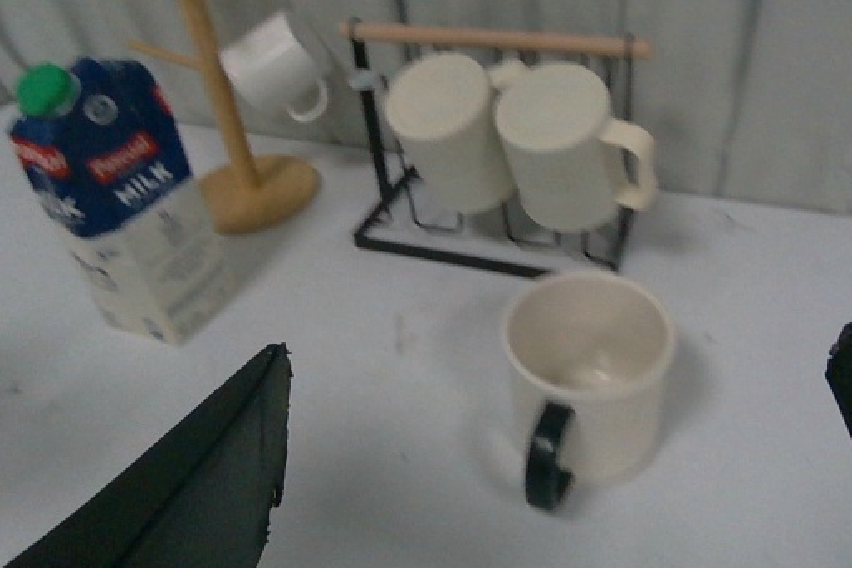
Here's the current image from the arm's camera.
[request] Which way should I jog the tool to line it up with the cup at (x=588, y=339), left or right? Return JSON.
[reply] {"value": "right"}
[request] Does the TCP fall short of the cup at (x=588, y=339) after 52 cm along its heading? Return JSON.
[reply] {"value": false}
